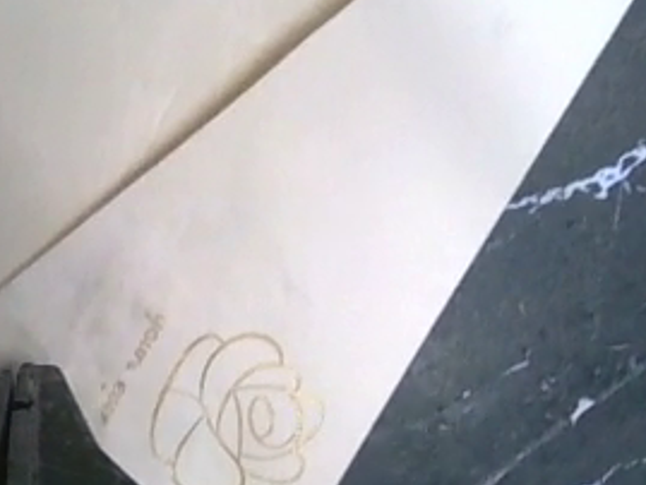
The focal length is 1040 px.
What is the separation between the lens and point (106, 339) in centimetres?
14.8

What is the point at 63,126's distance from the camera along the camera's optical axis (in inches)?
5.58

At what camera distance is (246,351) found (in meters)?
0.15

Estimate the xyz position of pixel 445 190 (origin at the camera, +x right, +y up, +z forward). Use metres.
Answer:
(0.016, 0.007, 0.158)

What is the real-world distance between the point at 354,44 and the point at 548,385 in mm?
60

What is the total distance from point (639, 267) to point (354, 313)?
0.04 metres

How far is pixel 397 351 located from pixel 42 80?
66 millimetres

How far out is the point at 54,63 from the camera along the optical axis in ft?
0.46

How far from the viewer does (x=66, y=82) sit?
0.14 meters

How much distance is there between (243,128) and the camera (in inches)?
5.86

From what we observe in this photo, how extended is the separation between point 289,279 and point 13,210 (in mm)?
41

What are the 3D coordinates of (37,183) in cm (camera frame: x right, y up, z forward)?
(-4.0, 0.8, 14.2)

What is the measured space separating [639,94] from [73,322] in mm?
88

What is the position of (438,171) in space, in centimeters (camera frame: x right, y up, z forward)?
(1.5, 1.0, 15.7)

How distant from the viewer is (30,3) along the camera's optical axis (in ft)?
0.45

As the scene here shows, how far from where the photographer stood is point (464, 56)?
0.16 meters

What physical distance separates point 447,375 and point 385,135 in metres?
0.04

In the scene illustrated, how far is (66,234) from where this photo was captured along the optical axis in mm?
144
